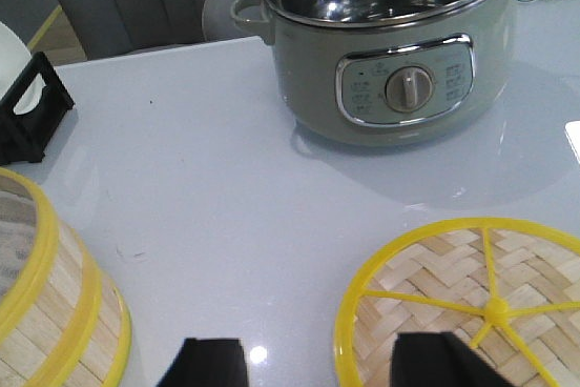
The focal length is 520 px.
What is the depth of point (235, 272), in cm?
45.7
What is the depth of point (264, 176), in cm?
54.0
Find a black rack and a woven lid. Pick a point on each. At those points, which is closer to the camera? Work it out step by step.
Black rack: pixel (7, 139), depth ≈ 61.4 cm
Woven lid: pixel (544, 307), depth ≈ 34.5 cm
Depths: 34.5 < 61.4
Closer to the camera: woven lid
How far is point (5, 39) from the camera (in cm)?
62.2
